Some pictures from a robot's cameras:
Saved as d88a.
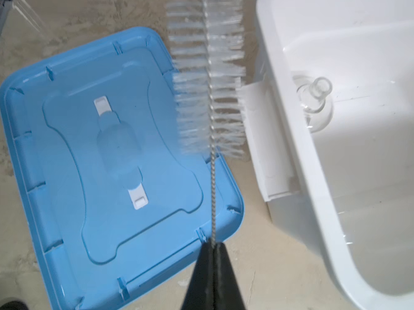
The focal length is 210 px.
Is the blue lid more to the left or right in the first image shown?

left

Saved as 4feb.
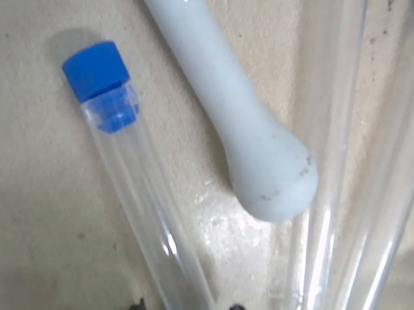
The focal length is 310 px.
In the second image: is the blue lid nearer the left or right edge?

left

